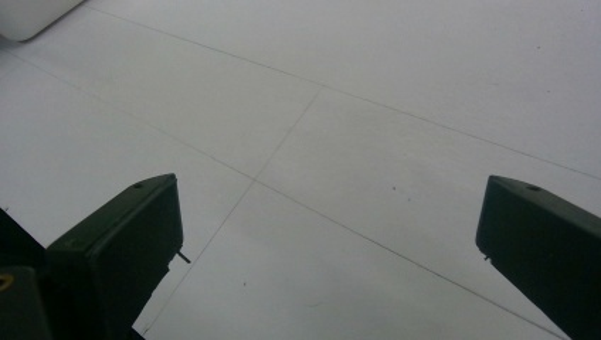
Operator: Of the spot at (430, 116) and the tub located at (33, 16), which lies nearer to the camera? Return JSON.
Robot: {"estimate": "spot at (430, 116)"}
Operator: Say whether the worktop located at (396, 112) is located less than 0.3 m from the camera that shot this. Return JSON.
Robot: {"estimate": true}
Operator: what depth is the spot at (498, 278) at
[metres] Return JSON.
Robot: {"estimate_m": 0.157}
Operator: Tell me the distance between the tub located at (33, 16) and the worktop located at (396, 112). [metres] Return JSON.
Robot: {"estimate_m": 0.385}
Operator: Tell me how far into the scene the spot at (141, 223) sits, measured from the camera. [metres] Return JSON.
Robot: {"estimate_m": 0.071}
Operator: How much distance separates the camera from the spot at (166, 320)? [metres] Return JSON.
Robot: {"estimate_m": 0.172}
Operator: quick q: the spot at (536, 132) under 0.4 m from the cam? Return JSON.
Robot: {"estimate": true}
